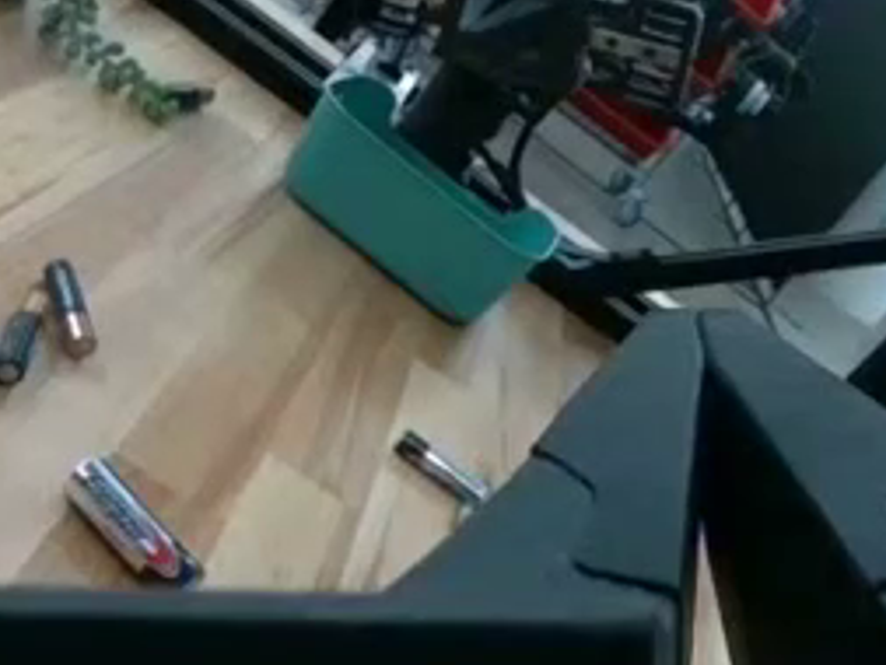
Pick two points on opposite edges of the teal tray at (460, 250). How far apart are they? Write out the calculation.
Physical size ≈ 14.3 cm
Opposite edges: (309, 116), (512, 283)
Apparent size = √((512 − 309)² + (283 − 116)²) = 263 px
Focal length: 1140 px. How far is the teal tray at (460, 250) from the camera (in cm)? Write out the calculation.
Distance from the camera = focal length × physical size ÷ apparent size = 1140 × 14.3 ÷ 263 = 62.0 cm
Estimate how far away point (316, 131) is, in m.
0.619
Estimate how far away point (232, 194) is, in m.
0.582
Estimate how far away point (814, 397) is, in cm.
8.4
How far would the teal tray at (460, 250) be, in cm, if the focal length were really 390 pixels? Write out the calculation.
Distance from the camera = focal length × physical size ÷ apparent size = 390 × 14.3 ÷ 263 = 21.2 cm
